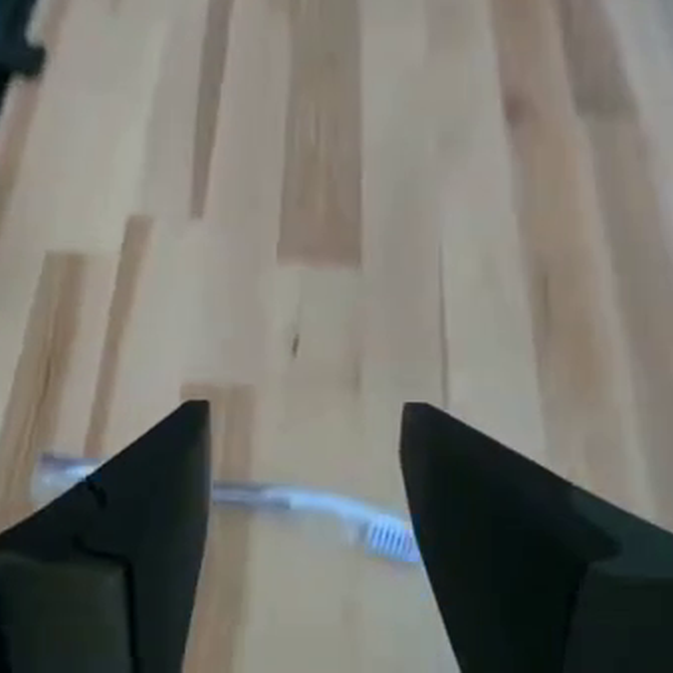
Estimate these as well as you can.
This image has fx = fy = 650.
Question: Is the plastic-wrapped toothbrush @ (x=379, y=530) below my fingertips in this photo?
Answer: yes

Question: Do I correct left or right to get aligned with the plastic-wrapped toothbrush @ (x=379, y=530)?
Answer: right

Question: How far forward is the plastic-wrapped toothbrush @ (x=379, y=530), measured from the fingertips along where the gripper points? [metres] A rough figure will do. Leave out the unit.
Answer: 0.14

